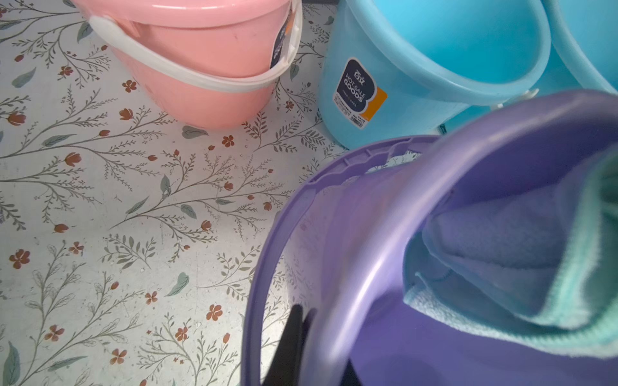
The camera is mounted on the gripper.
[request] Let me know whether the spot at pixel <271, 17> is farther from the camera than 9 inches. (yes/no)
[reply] no
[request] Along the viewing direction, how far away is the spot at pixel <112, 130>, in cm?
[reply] 26.7
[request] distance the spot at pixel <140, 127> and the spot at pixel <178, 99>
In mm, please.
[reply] 113
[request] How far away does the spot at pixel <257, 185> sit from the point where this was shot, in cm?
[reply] 29.1
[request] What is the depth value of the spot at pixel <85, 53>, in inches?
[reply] 11.1
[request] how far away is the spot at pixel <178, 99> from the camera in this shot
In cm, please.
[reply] 20.7
